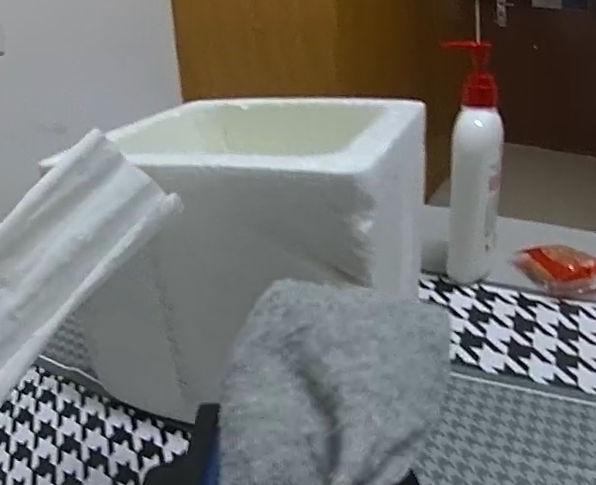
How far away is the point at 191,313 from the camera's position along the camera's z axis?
0.244 m

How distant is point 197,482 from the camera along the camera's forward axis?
0.277 ft

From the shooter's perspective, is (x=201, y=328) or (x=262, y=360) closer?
(x=262, y=360)

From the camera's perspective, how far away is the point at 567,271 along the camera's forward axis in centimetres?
39.0

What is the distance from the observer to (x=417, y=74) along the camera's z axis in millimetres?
2168

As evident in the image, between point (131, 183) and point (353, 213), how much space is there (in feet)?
0.273

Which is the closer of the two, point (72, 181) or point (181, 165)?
point (72, 181)

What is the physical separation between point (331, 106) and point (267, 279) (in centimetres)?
16.2

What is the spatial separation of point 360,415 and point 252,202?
136 millimetres

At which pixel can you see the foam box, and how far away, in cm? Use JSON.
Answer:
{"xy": [278, 224], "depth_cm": 21.1}

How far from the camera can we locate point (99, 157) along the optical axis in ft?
0.561

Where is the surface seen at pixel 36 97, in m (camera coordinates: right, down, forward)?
(-0.664, -0.384, 1.199)

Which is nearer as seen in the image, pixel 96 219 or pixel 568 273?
pixel 96 219

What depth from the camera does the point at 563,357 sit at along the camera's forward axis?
32.5 centimetres

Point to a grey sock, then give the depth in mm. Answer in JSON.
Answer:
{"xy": [320, 387], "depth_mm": 92}

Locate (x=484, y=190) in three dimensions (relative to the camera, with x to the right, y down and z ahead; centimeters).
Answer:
(14.5, -4.2, 39.0)

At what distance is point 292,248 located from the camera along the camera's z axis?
0.699 ft

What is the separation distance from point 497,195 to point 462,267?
0.216 feet

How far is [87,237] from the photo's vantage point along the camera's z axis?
170 millimetres
